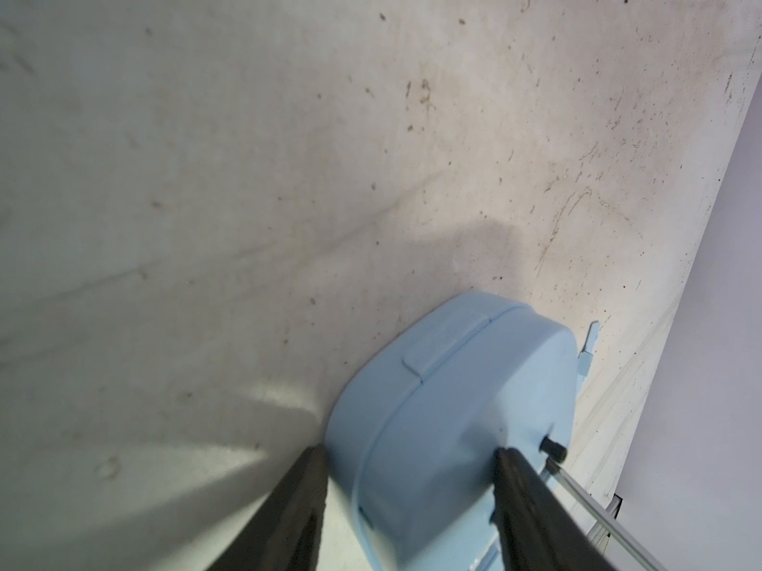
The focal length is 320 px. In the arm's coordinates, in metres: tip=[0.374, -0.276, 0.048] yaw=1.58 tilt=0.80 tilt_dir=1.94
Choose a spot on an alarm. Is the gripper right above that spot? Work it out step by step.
Alarm: pixel (460, 408)
Where the gripper would land: (415, 466)
Offset right in the image ≈ 0.002 m
Offset up in the image ≈ 0.023 m
Image right, in the arm's axes = (cos(yaw), sin(yaw)) = (cos(1.58), sin(1.58)) = (-0.009, 1.000)
Image up, in the arm's axes = (-sin(yaw), cos(yaw)) = (-1.000, -0.009)
Move = offset right * image right + offset up * image up = 0.002 * (-0.009, 1.000) + 0.023 * (-1.000, -0.009) = (-0.023, 0.002) m
Target = tip + move = (0.374, -0.276) + (-0.023, 0.002) = (0.351, -0.274) m
Distance to move = sqrt((-0.023)^2 + 0.002^2) = 0.023 m
Lined up (within 0.02 m)? 0.023 >= 0.02, so no
